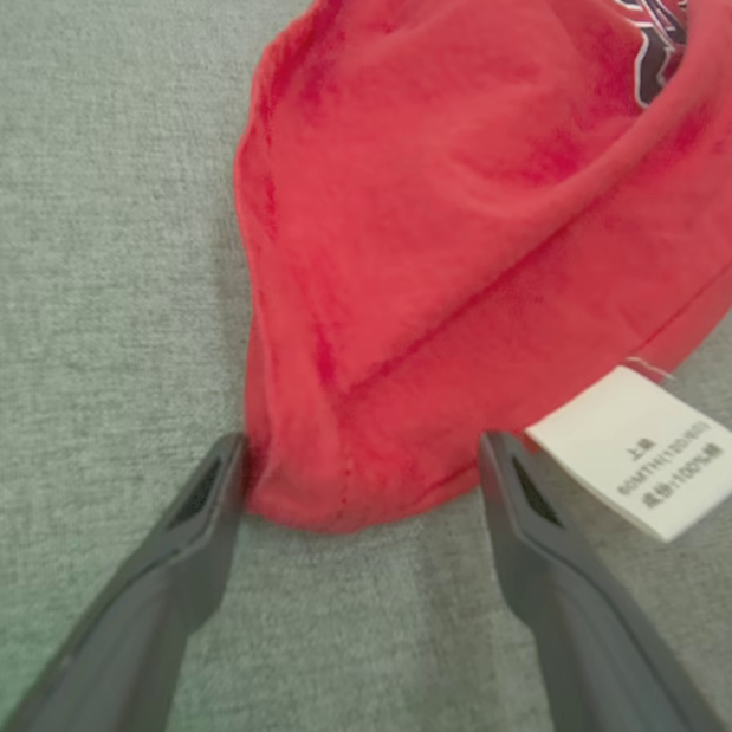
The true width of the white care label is 31 mm.
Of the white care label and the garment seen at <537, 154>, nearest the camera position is the white care label.
